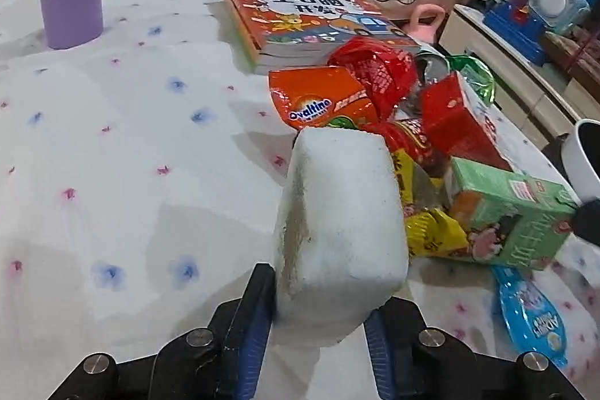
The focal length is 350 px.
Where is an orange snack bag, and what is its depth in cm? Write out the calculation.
Pixel: (309, 97)
Opposite edges: (271, 98), (367, 97)
Span in the image = √((367 - 271)² + (98 - 97)²) = 96 px
Actual span ≈ 5.4 cm
Distance from the camera = focal length × actual span / span in the image = 350 × 5.4 / 96 = 19.7 cm
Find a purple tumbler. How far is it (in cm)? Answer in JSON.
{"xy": [80, 7], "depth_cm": 24.0}
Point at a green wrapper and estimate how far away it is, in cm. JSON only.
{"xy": [475, 71], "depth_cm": 28.8}
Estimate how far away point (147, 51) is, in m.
0.265
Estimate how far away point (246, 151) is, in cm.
21.1
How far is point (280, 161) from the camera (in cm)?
21.2
